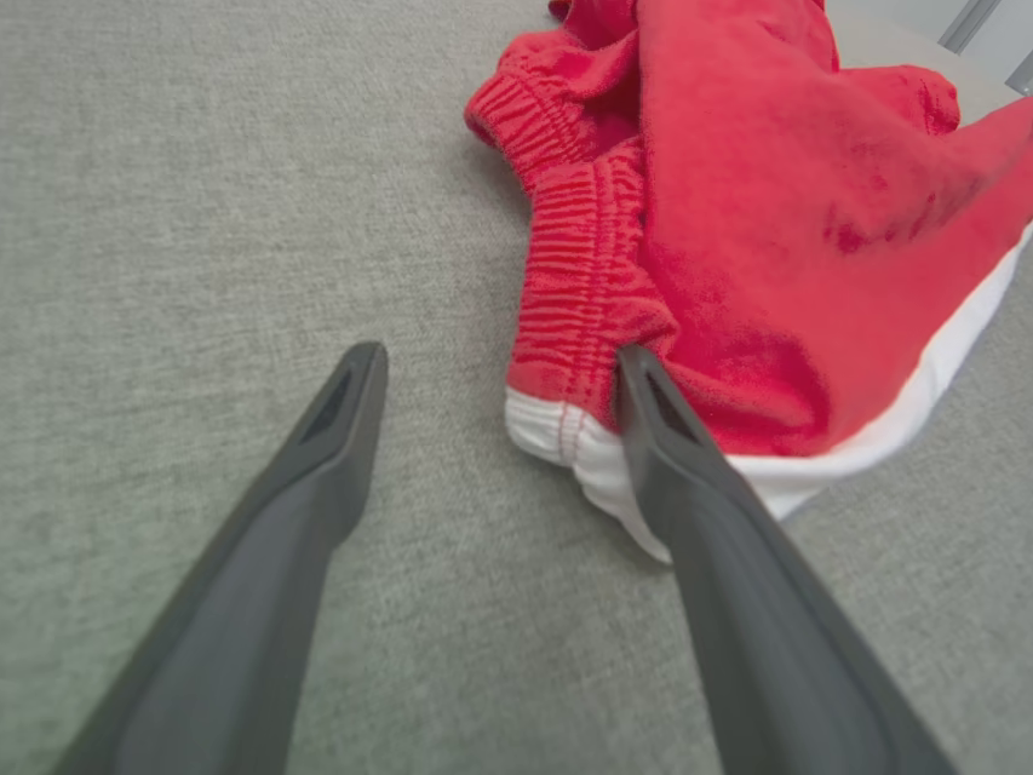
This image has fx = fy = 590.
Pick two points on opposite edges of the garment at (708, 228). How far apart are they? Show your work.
Physical span ≈ 14.2 cm
Edge pixels: (488, 80), (945, 388)
Span in the image = √((945 − 488)² + (388 − 80)²) = 551 px
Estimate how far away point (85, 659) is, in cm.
7.9
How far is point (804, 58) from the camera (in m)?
0.148
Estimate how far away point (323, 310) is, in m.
0.123
